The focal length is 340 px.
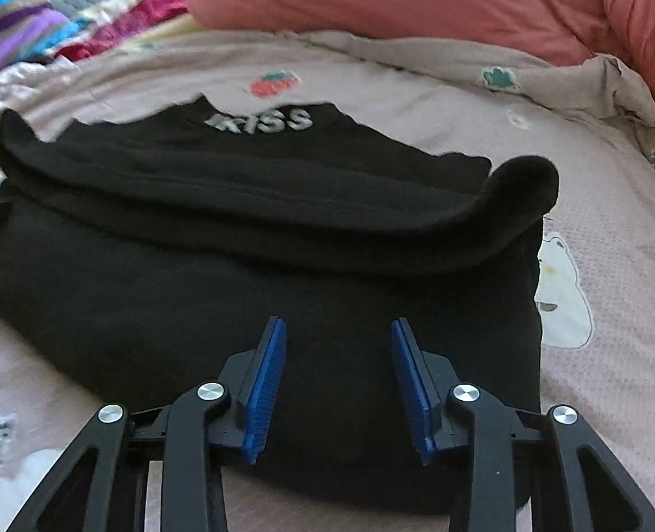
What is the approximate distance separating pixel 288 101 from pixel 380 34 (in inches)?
7.12

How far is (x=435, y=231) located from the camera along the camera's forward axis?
13.3 centimetres

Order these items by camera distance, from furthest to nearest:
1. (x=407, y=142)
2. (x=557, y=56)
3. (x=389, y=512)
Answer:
(x=557, y=56) > (x=407, y=142) > (x=389, y=512)

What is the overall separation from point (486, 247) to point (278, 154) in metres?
0.170

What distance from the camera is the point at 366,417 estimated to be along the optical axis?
0.114 metres

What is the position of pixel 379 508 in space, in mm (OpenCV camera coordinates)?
(18, 91, 103)

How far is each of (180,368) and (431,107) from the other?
1.037 ft

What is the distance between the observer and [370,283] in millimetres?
145

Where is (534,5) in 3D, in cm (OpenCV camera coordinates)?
(26.6, -33.1, 28.0)

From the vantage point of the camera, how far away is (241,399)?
7.8cm

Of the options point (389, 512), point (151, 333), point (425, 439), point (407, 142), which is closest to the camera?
point (425, 439)

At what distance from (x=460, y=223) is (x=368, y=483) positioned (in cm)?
10.6

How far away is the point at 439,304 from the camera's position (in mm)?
136

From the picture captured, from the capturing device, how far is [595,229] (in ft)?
0.650

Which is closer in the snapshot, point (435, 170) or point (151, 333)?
point (151, 333)

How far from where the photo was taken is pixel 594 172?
24.5 centimetres

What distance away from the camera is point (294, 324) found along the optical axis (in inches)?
5.36

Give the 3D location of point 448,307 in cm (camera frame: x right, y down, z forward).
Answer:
(5.0, 1.8, 13.5)

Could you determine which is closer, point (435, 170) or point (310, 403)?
point (310, 403)

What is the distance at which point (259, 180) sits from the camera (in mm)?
175

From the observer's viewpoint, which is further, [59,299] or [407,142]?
[407,142]

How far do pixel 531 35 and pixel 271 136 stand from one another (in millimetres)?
357

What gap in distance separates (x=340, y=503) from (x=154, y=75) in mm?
508
